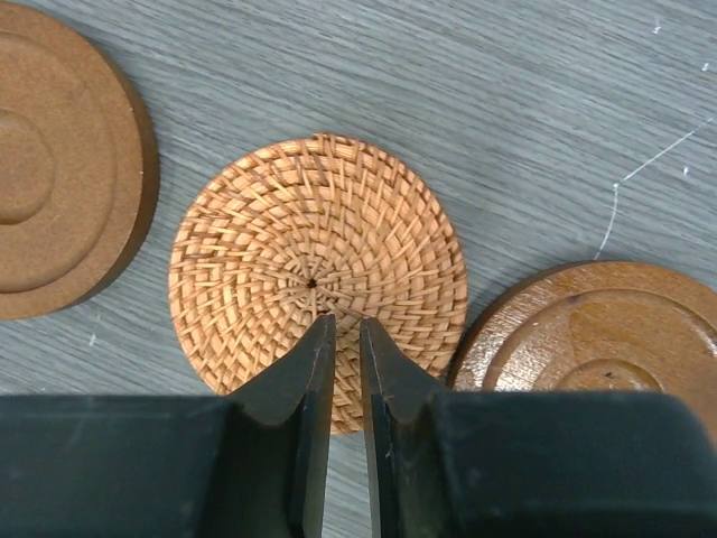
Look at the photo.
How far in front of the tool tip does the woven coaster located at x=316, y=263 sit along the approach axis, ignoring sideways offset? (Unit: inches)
0.8in.

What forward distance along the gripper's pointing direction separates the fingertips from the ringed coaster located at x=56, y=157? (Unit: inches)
About 1.8in.

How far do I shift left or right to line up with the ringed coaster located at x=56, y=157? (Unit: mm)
Should be 102mm left.

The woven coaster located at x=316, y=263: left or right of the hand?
For the woven coaster located at x=316, y=263, it's left.

